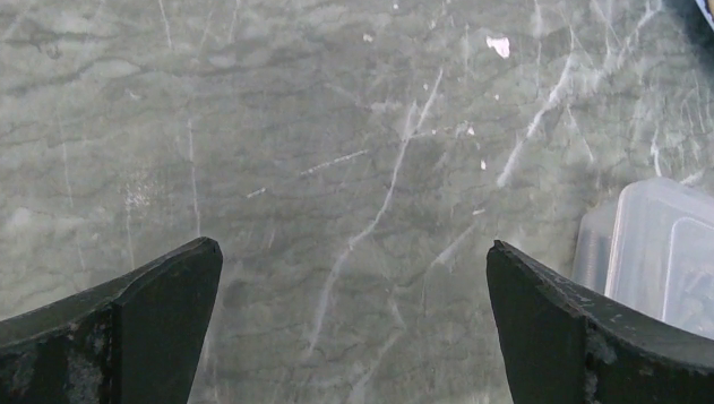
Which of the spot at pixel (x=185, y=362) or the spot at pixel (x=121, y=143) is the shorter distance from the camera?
the spot at pixel (x=185, y=362)
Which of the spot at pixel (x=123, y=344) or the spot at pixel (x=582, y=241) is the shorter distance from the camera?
the spot at pixel (x=123, y=344)
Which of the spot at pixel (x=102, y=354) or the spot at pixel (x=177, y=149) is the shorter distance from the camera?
the spot at pixel (x=102, y=354)
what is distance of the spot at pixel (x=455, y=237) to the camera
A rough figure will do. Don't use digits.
eight inches
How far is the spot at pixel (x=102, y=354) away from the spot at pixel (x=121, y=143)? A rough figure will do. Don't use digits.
four inches
